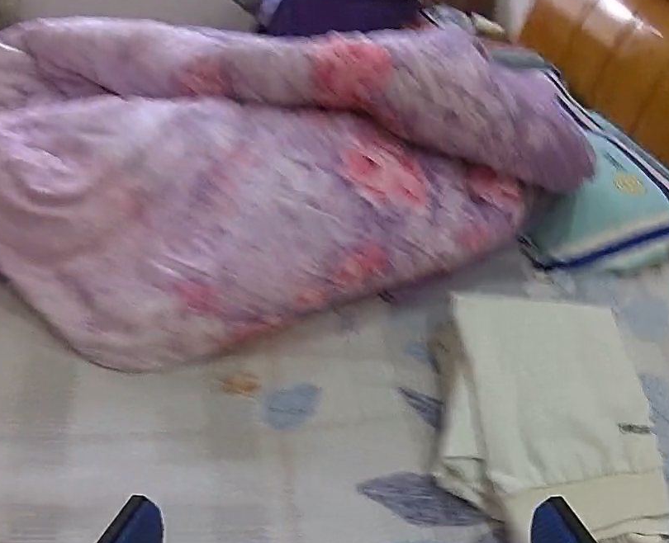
The camera sees the point at x=295, y=18 at a depth of 1734 mm.
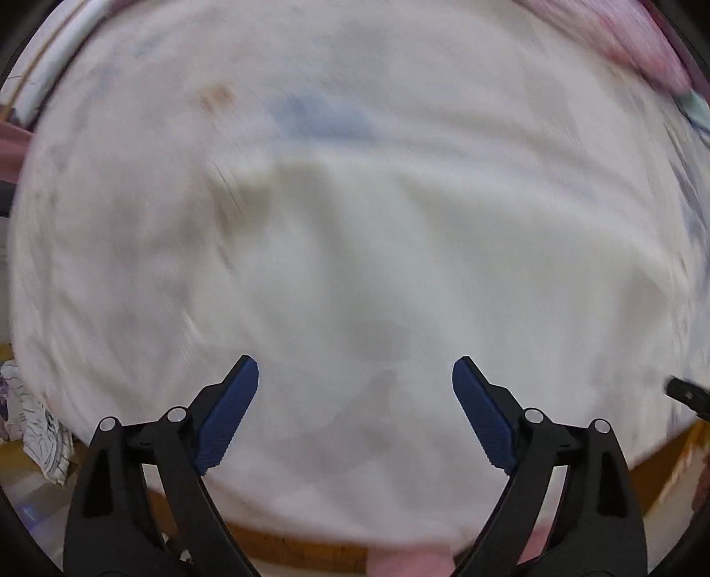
The camera sees the point at x=576, y=399 at a depth of 190 mm.
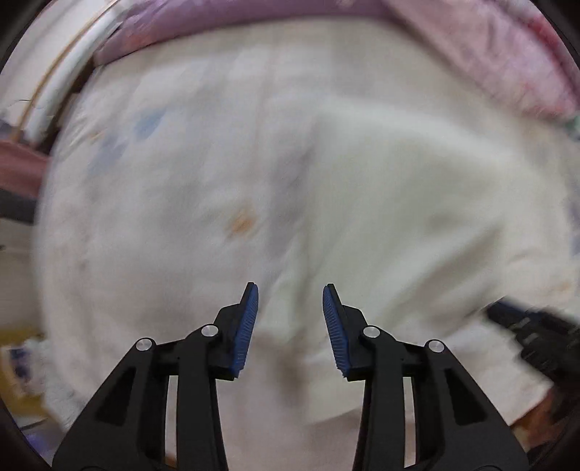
The camera sees the point at x=282, y=220 at a depth of 268 mm.
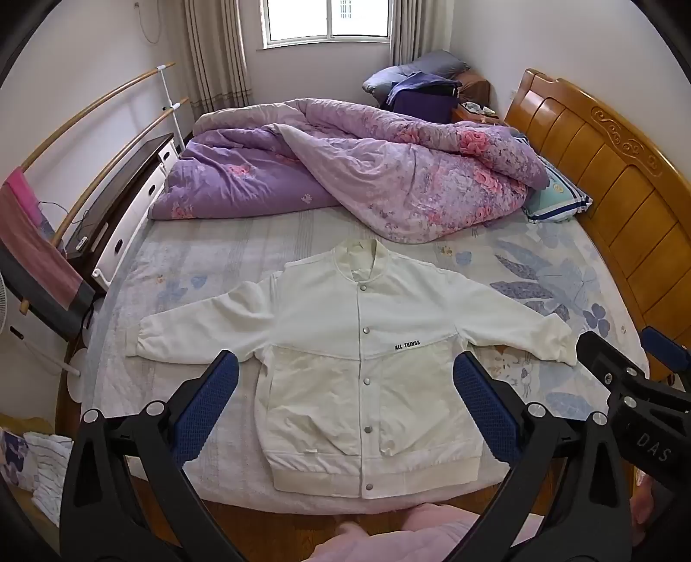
The camera sees the point at x=217, y=121 at a depth of 1100 mm.
